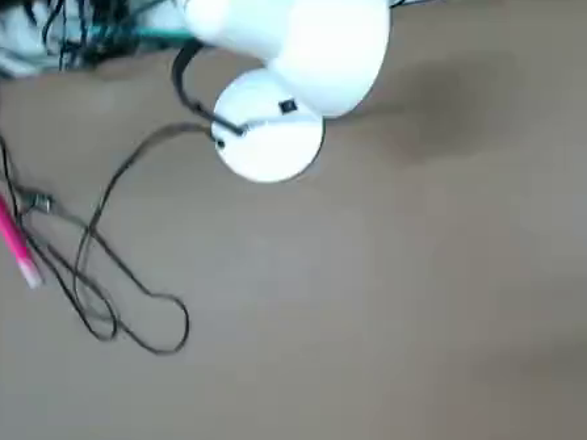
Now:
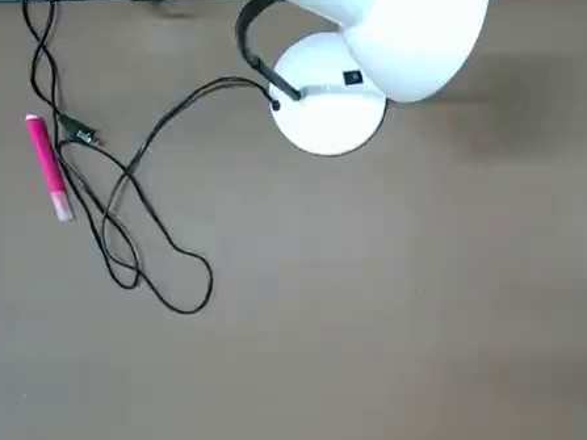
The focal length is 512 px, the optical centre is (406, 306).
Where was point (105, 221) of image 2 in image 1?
[75, 279]
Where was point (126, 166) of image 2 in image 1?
[88, 224]
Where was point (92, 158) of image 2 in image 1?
[53, 222]
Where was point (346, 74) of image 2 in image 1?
[281, 104]
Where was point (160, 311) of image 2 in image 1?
[142, 356]
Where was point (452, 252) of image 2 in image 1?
[407, 250]
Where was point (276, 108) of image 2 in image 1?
[221, 147]
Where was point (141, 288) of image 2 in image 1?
[119, 336]
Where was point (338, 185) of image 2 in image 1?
[291, 208]
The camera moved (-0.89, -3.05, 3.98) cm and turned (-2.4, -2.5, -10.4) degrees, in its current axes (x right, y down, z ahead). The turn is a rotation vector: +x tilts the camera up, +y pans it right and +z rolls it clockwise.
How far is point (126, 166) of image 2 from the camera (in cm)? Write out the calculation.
In image 1: (88, 224)
Lens distortion: small
With the camera's turn undone = (88, 224) rotated by (2.4, 2.5, 10.4) degrees = (137, 151)
Parallax in y = 151 - 166 = -15 px
Pixels from centre = 151 - 306 = -155 px
Depth = (focal length * move down - pixels from centre * move ahead) / parallax = (512 * (-3.05) - (-155) * 3.98) / (-15) = (-1561.6 - (-616.9)) / (-15) = -944.7 / (-15) = 63.0 cm
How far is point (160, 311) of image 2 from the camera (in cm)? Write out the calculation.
In image 1: (142, 356)
Lens distortion: small
With the camera's turn undone = (142, 356) rotated by (2.4, 2.5, 10.4) degrees = (167, 288)
Parallax in y = 288 - 311 = -23 px
Pixels from centre = 288 - 306 = -18 px
Depth = (focal length * move down - pixels from centre * move ahead) / parallax = (512 * (-3.05) - (-18) * 3.98) / (-23) = (-1561.6 - (-71.64)) / (-23) = -1489.96 / (-23) = 64.8 cm
